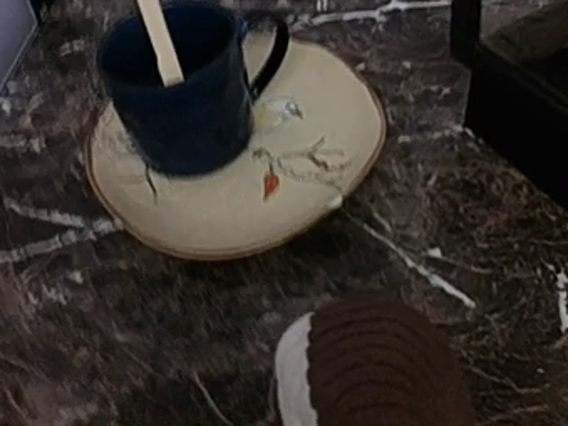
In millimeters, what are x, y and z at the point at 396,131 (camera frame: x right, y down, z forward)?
(78, -56, 394)

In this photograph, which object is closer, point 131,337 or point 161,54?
point 131,337

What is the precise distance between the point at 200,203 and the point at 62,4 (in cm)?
33.9

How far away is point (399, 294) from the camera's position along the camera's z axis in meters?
0.320

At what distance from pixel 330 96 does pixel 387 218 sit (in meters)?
0.101

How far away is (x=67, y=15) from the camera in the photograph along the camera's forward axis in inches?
21.10

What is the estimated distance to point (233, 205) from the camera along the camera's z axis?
14.12 inches

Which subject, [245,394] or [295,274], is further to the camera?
[295,274]

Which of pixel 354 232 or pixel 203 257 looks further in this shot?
pixel 354 232

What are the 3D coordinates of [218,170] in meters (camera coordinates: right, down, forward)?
(-0.042, -0.027, 0.372)

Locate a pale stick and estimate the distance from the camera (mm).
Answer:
(153,17), 348 mm

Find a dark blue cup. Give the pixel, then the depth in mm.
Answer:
(178, 93), 306 mm

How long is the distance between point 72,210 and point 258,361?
17.3 cm

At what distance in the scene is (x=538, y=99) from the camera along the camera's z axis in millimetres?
296

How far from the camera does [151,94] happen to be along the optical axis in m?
0.305

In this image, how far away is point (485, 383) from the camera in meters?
0.282

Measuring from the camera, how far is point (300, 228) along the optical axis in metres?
0.326

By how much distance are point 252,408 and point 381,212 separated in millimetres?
144

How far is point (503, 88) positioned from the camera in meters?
0.313
